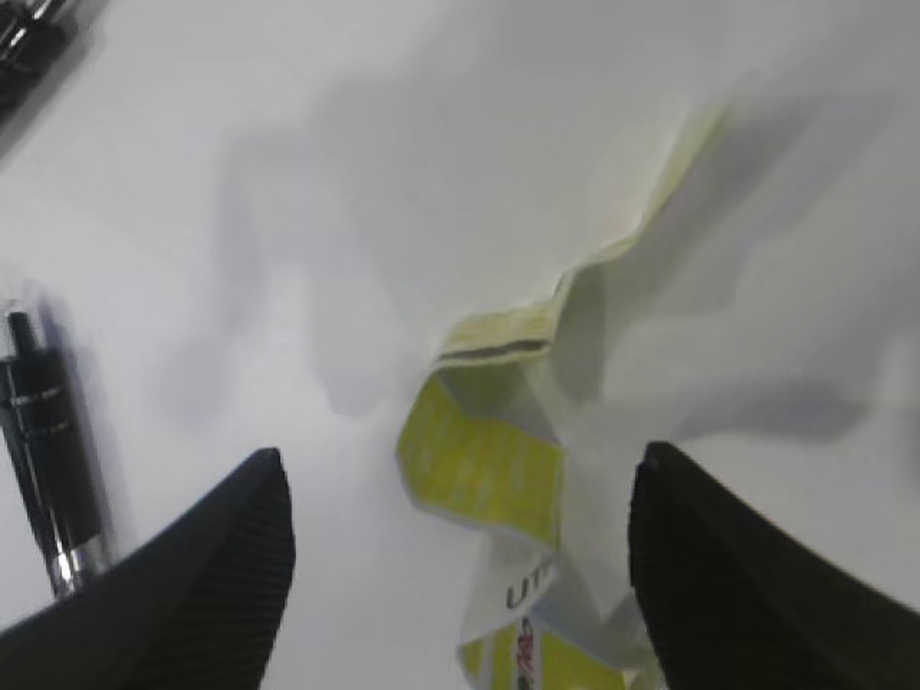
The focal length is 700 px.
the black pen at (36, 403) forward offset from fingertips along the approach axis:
3cm
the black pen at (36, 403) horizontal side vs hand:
left
